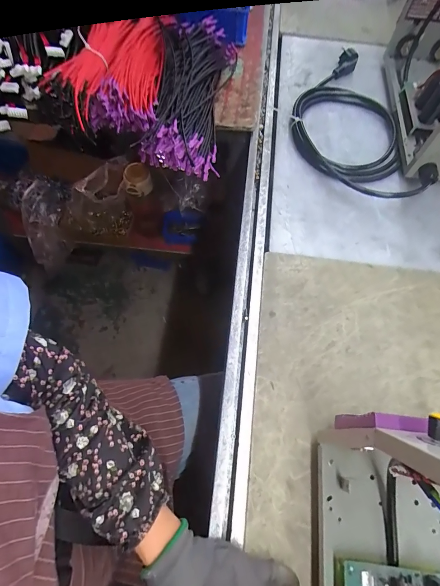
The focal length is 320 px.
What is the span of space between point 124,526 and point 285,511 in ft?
0.581

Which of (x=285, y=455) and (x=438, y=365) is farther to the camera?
(x=438, y=365)

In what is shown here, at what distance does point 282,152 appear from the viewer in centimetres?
60.3

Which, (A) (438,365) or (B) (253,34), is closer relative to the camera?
(A) (438,365)

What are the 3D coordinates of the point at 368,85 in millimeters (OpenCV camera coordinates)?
(319, -446, 680)

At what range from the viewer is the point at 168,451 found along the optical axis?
0.463m

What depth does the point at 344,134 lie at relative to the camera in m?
0.626

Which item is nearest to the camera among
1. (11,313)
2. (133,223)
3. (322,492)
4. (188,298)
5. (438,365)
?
(11,313)

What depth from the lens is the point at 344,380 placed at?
0.419 m

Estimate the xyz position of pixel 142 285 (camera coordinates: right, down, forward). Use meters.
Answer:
(-0.321, -0.031, 1.311)

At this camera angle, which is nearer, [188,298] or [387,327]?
[387,327]

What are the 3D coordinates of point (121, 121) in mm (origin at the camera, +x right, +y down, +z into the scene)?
(-164, -287, 529)

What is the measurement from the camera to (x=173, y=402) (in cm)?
50.1

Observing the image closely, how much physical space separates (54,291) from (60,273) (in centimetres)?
7.8

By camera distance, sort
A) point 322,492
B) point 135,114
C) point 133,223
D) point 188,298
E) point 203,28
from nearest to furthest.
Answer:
point 322,492 < point 135,114 < point 203,28 < point 133,223 < point 188,298

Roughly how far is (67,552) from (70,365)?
0.648 ft

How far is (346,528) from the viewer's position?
34.4cm

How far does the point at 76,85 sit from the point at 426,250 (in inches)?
25.83

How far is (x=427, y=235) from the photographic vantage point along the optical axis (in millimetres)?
524

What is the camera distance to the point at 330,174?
0.551 metres

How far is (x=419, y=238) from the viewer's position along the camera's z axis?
1.707ft

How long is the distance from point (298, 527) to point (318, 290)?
11.79 inches

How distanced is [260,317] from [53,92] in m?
0.488
